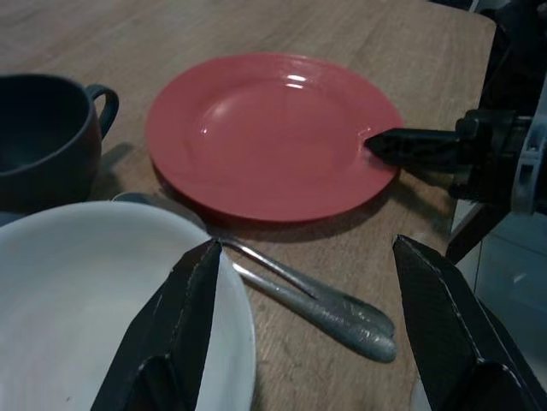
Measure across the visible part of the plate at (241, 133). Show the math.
Actual size ≈ 17.7 cm
Opposite edges: (146, 123), (364, 147)
Apparent size = √((364 − 146)² + (147 − 123)²) = 219 px
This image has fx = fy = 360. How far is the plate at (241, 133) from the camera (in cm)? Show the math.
Depth = focal length × actual size / apparent size = 360 × 17.7 / 219 = 29.1 cm
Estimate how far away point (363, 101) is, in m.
0.332
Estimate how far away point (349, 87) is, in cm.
34.3
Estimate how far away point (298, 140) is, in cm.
29.9
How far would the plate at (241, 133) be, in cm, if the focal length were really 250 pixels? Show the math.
Depth = focal length × actual size / apparent size = 250 × 17.7 / 219 = 20.2 cm
